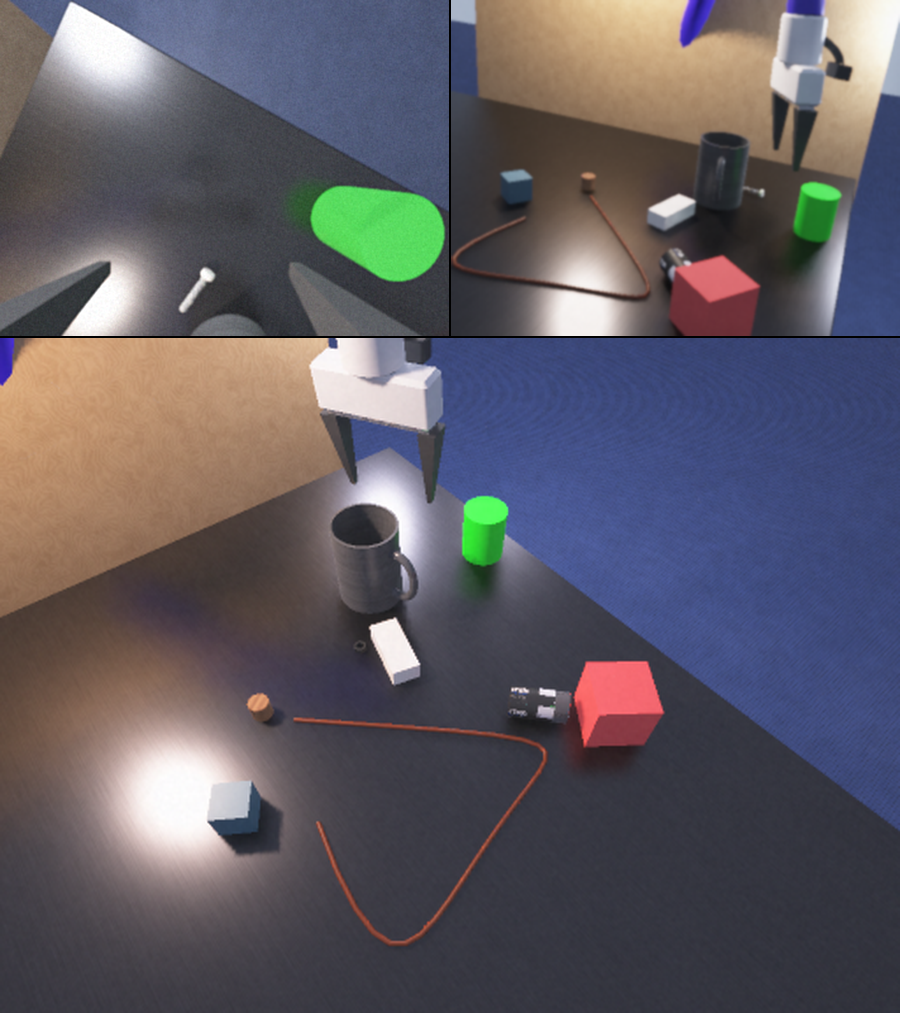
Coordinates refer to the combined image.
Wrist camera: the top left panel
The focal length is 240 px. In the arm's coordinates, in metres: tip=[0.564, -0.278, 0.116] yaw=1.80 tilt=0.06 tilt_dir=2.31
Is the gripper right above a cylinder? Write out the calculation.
Cylinder: pixel (380, 230)
Spot straight below the gripper: (202, 237)
Gap right in the image ~ 0.107 m
Gap up in the image ~ 0.022 m
Image right, in the arm's axes = (cos(yaw), sin(yaw)) = (cos(1.80), sin(1.80)) = (-0.227, 0.974)
Image up, in the arm's axes = (-sin(yaw), cos(yaw)) = (-0.974, -0.227)
Move = gap right * image right + gap up * image up = 0.107 * (-0.227, 0.974) + 0.022 * (-0.974, -0.227) = (-0.046, 0.099) m
Goal = tip + move = (0.564, -0.278) + (-0.046, 0.099) = (0.518, -0.179) m
Distance to move = sqrt((-0.046)**2 + 0.099**2) = 0.109 m
Lined up (within 0.02 m)? 0.109 >= 0.02, so no
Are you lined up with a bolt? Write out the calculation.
Bolt: pixel (197, 288)
Spot straight below the gripper: (202, 237)
Gap right in the image ~ -0.003 m
Gap up in the image ~ -0.041 m
Image right, in the arm's axes = (cos(yaw), sin(yaw)) = (cos(1.80), sin(1.80)) = (-0.227, 0.974)
Image up, in the arm's axes = (-sin(yaw), cos(yaw)) = (-0.974, -0.227)
Move = gap right * image right + gap up * image up = -0.003 * (-0.227, 0.974) + (-0.041) * (-0.974, -0.227) = (0.041, 0.006) m
Goal = tip + move = (0.564, -0.278) + (0.041, 0.006) = (0.605, -0.272) m
Distance to move = sqrt(0.041**2 + 0.006**2) = 0.041 m
Lined up (within 0.02 m)? 0.041 >= 0.02, so no
